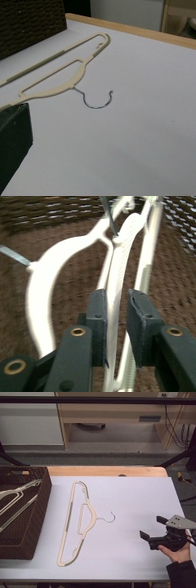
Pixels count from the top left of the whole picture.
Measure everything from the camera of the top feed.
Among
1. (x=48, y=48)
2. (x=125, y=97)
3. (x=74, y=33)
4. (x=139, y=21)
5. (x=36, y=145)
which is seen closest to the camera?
(x=36, y=145)

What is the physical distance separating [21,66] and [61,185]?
292 mm

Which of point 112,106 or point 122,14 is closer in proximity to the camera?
point 112,106

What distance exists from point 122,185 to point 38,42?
425 mm

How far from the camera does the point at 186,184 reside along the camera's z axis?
0.189m

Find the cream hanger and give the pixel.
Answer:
[49,73]

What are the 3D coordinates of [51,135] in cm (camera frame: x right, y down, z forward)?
(-6.6, 5.3, 25.3)

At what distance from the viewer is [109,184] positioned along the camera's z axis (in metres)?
0.196

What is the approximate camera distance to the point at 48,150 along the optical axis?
235 mm

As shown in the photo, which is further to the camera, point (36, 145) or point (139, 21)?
point (139, 21)

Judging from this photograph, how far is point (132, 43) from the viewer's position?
435 millimetres

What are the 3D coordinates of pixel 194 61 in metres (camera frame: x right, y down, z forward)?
(0.196, -0.074, 0.357)

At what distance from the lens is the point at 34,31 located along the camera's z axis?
46.1 centimetres

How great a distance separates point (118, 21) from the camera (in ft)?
5.318

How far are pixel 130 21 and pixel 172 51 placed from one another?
4.264 feet

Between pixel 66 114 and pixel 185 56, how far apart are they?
0.276 metres

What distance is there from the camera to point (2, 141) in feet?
0.227

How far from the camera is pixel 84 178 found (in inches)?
8.01
